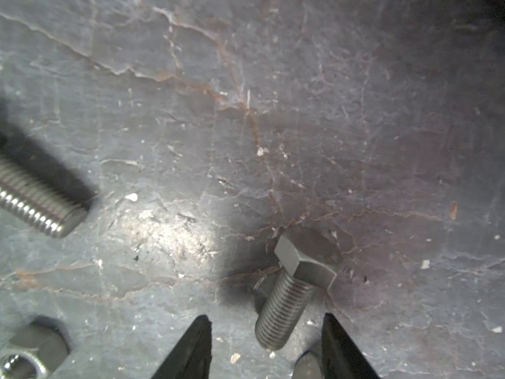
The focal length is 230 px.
required lateral move for the silver screw at pixel (293, 287):
right
fingertips to the silver nut at pixel (30, 354) (cm):
left 10.4, then down 1.8, then forward 0.3
Fingers up or down in cam image for the silver screw at pixel (293, 287):
up
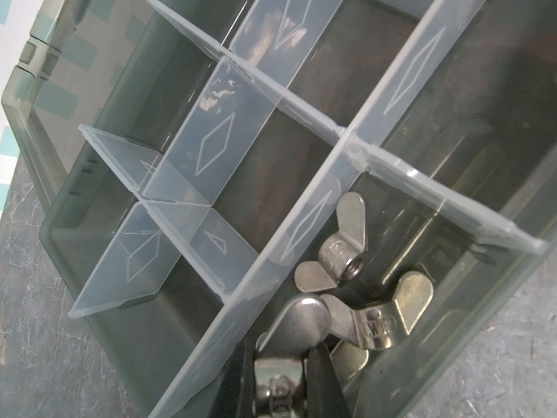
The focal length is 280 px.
required lateral move for the metal wing nuts at pixel (346, 237):
right
fingertips to the wing nut at pixel (301, 316) (cm):
right 0.7, then up 2.0, then forward 0.0
Fingers up or down in cam image for the metal wing nuts at pixel (346, 237):
up
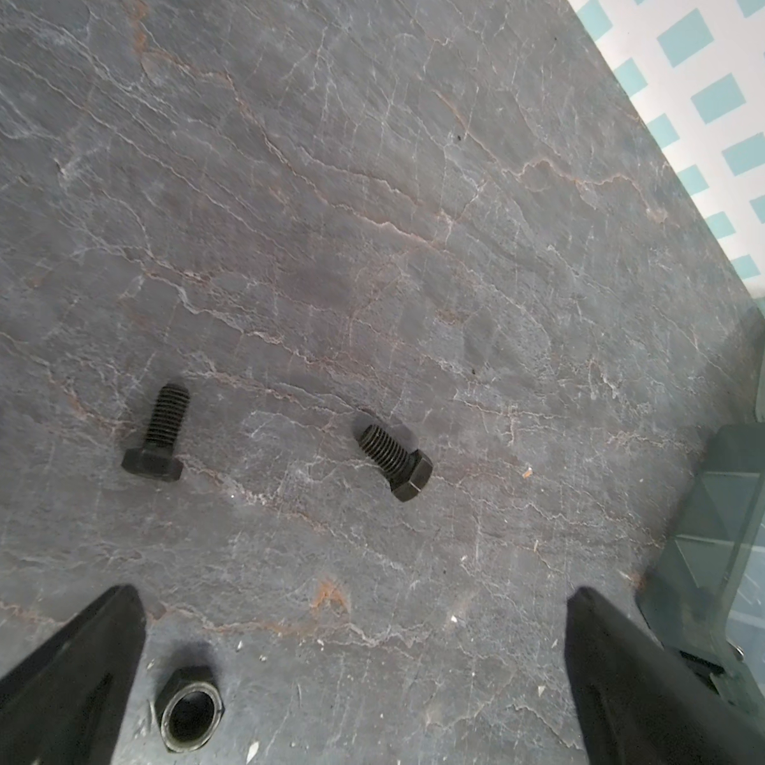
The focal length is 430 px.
required lateral move for the black nut at pixel (191, 709):
left
Fingers up or down in cam image for the black nut at pixel (191, 709):
down
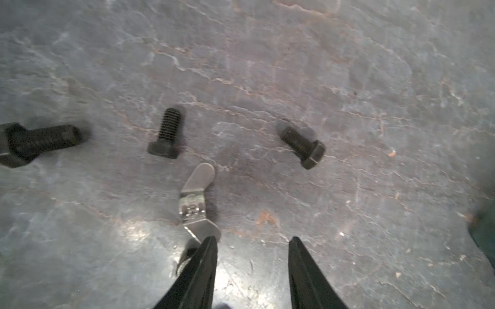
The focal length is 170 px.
required lateral move for the silver wing nut at pixel (196, 200):
left
